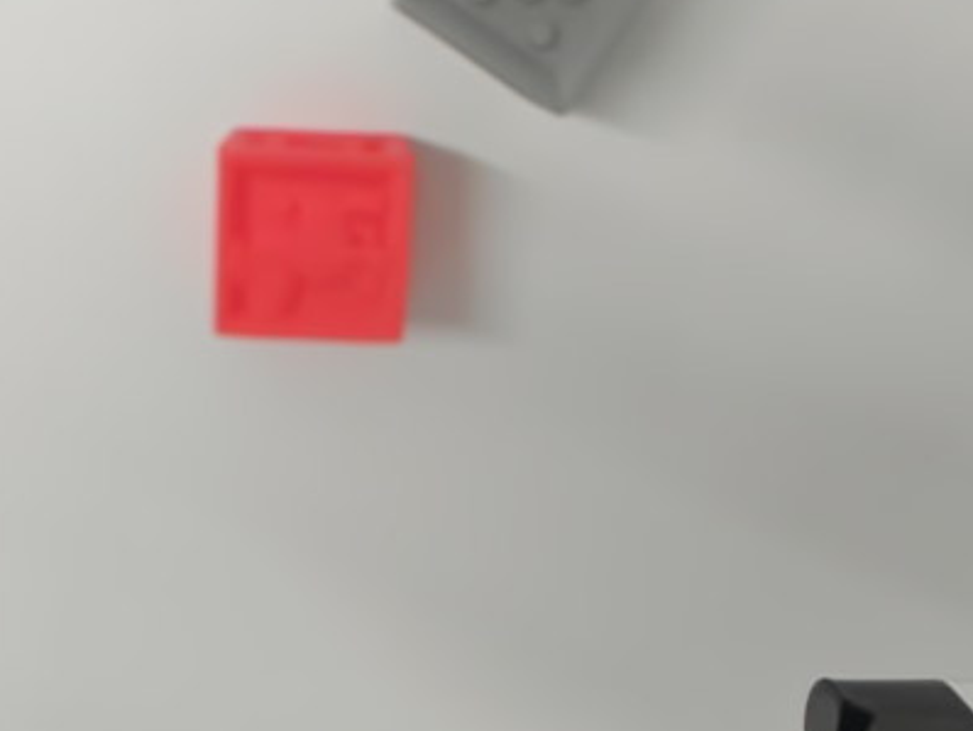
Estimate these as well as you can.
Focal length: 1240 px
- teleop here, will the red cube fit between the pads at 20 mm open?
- Nope
